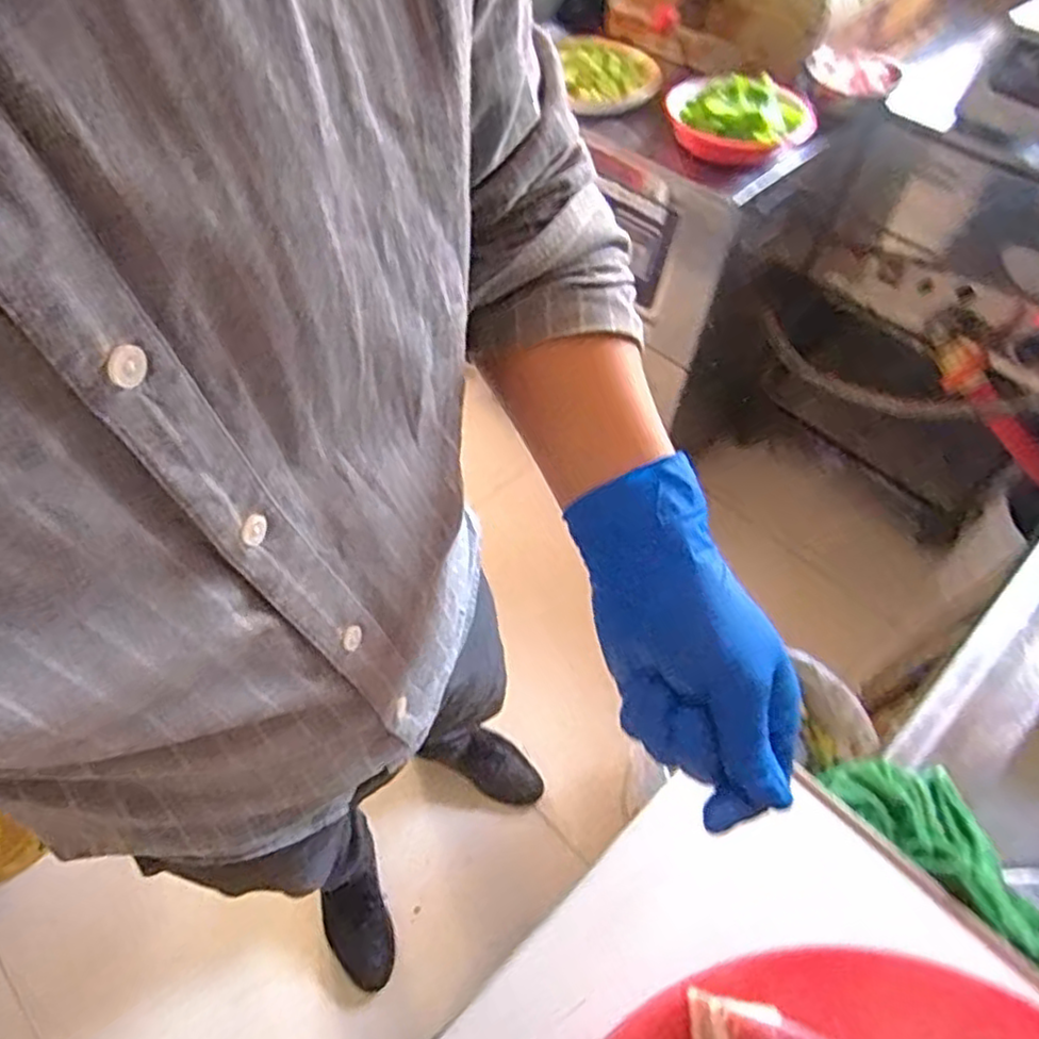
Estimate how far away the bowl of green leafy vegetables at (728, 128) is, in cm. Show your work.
Edges: (667, 121), (816, 121)
Physical size ≈ 21.6 cm
Size in the image = 816 − 667 = 149 px
Focal length ≈ 710 px
Distance = focal length × physical size ÷ size in the image = 710 × 21.6 ÷ 149 = 102.9 cm
